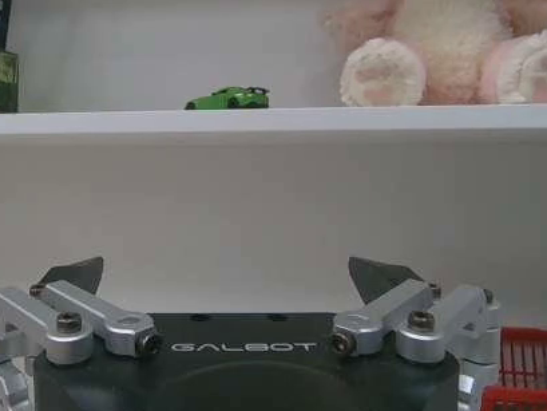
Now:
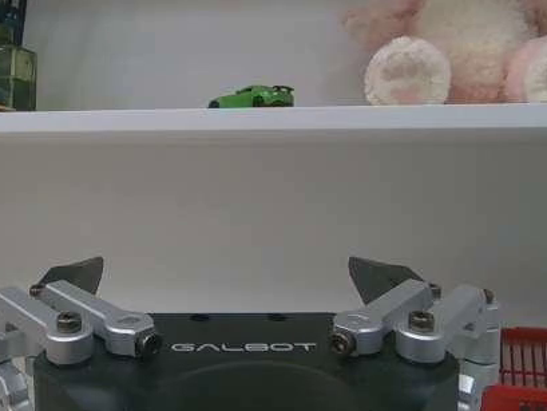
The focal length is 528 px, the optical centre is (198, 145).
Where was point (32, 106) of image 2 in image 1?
[14, 107]
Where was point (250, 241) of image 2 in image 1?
[233, 242]
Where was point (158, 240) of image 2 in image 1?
[141, 241]
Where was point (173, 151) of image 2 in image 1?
[156, 153]
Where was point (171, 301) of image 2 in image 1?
[155, 302]
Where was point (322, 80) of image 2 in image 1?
[304, 81]
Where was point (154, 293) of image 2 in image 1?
[137, 294]
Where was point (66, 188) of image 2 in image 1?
[50, 189]
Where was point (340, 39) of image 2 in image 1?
[321, 40]
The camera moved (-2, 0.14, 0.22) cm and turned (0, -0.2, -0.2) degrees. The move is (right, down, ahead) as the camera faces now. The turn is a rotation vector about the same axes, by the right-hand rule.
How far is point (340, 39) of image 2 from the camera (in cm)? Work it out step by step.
In image 1: (321, 40)
Lens distortion: small
With the camera's turn undone = (321, 40) rotated by (0, 0.2, 0.2) degrees = (323, 40)
Disparity in x = 323 - 340 = -17 px
Pixels from centre = 323 - 198 = 125 px
Depth = (focal length * move right - pixels from centre * move ahead) / disparity = (528 * (-2) - 125 * 0.22) / (-17) = (-1056 - 27.5) / (-17) = -1083.5 / (-17) = 63.7 cm
